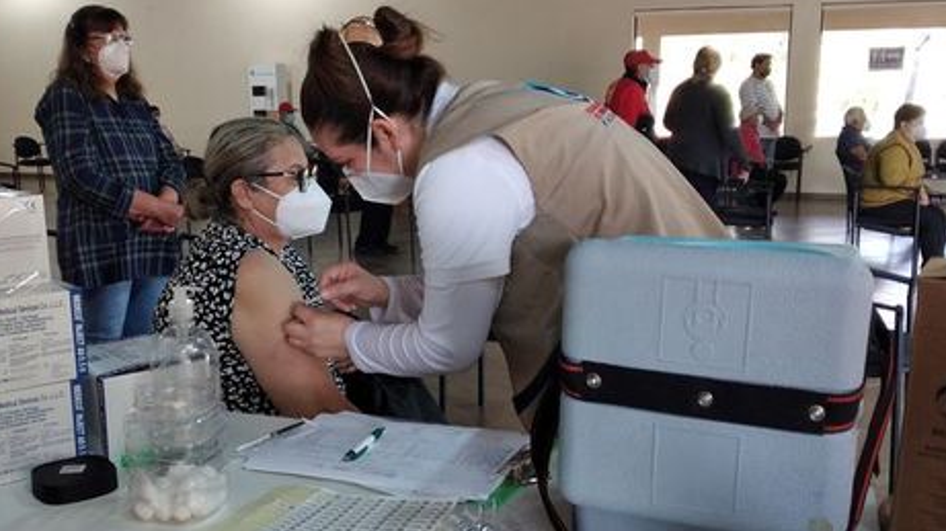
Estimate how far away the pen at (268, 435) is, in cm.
150.0
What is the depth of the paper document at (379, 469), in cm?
137.8
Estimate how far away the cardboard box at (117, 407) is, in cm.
139.3
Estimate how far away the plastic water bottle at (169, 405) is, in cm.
136.4
